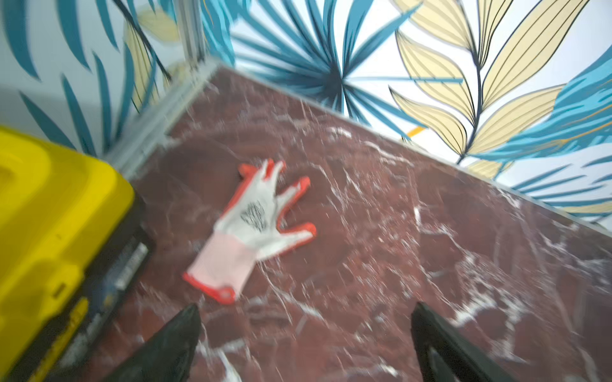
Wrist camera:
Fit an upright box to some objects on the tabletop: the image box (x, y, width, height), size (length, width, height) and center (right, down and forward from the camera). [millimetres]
1. white and red glove: [183, 159, 133, 145]; [188, 136, 34]; [-59, 52, 304] mm

